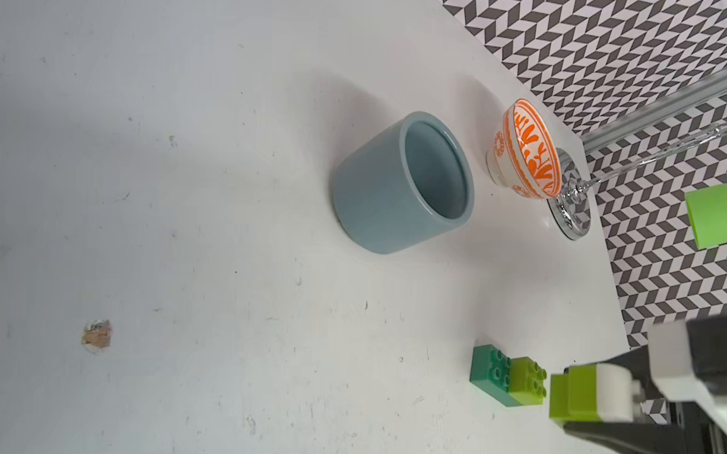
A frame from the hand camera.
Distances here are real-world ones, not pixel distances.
Query: Say how far the spot at pixel 308,178 is from the spot at pixel 523,275.
Result: 306 mm
Query: which one is more distant the spot at pixel 431,272 or the spot at pixel 308,178
Result: The spot at pixel 431,272
Query: Need depth of the spot at pixel 523,275 from the camera.
Result: 465 mm
